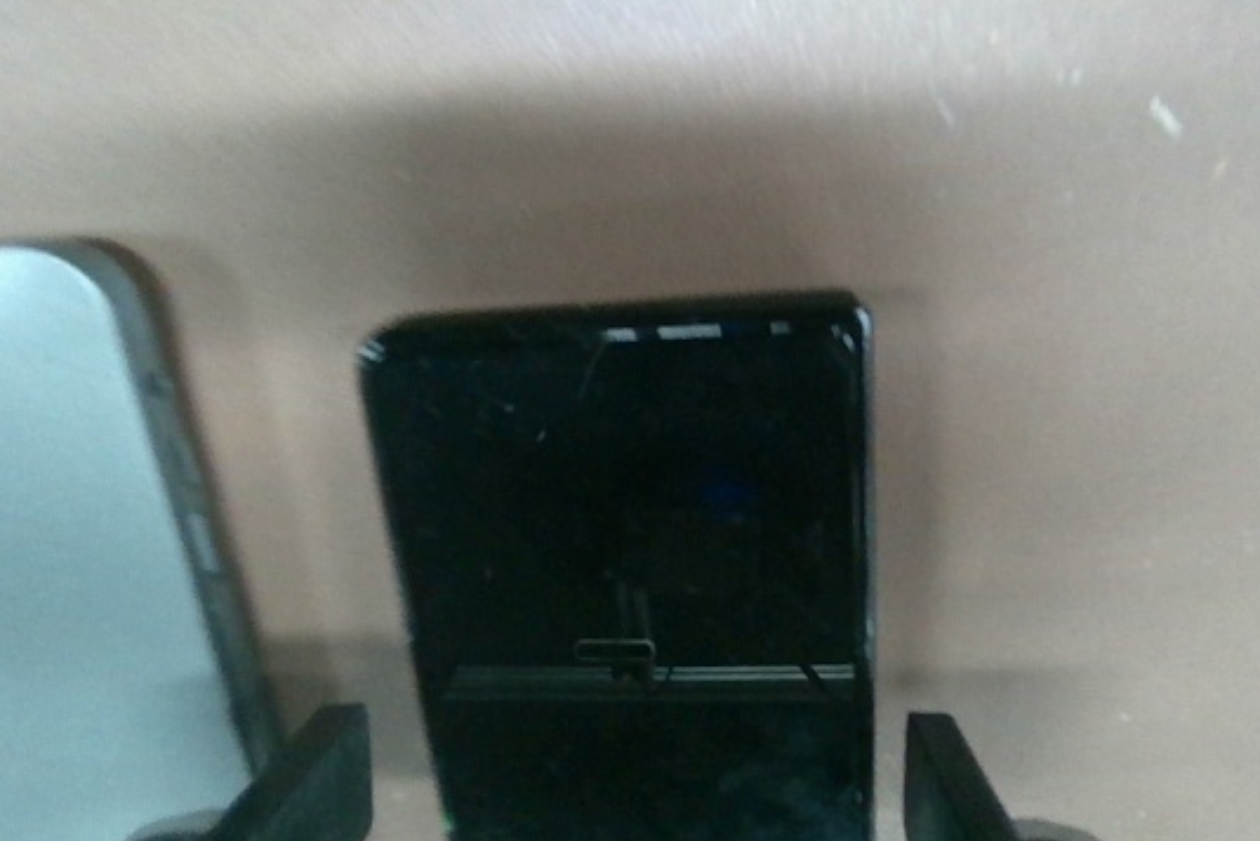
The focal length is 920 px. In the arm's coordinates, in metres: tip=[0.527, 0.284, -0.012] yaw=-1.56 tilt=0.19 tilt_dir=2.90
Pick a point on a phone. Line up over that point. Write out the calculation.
Phone: at (625, 486)
Going straight down, the gripper lands at: (647, 733)
Error right in the image: about 0.002 m
Error up in the image: about 0.059 m
Image right, in the arm's axes = (cos(yaw), sin(yaw)) = (cos(-1.56), sin(-1.56)) = (0.011, -1.000)
Image up, in the arm's axes = (-sin(yaw), cos(yaw)) = (1.000, 0.011)
Move = error right * image right + error up * image up = 0.002 * (0.011, -1.000) + 0.059 * (1.000, 0.011) = (0.059, -0.001) m
New position = tip + move = (0.527, 0.284) + (0.059, -0.001) = (0.586, 0.283) m
Distance to move = sqrt(0.059^2 + (-0.001)^2) = 0.059 m
Lined up to begin with (within 0.02 m)? 0.059 >= 0.02, so no
